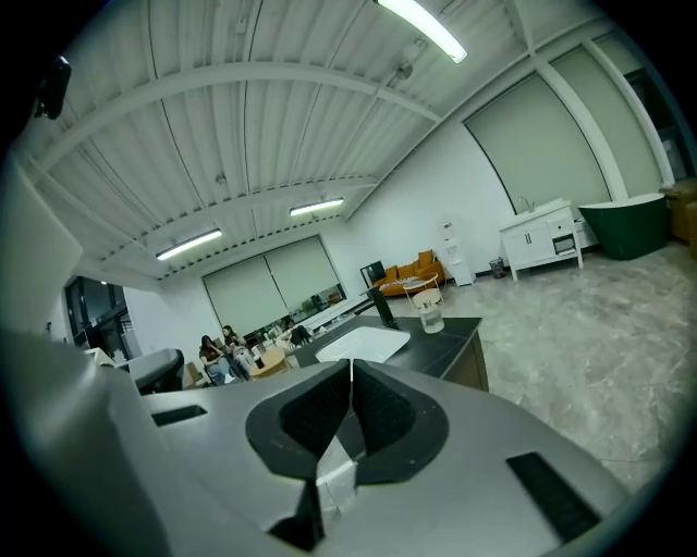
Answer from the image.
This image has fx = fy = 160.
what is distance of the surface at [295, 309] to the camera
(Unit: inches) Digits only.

177.3

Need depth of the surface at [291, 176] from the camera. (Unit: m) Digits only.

2.405

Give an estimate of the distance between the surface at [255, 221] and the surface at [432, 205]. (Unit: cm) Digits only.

376.4

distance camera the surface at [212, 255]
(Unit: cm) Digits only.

347.4

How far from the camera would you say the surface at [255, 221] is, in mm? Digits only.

3212

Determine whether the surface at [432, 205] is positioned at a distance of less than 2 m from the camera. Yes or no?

no

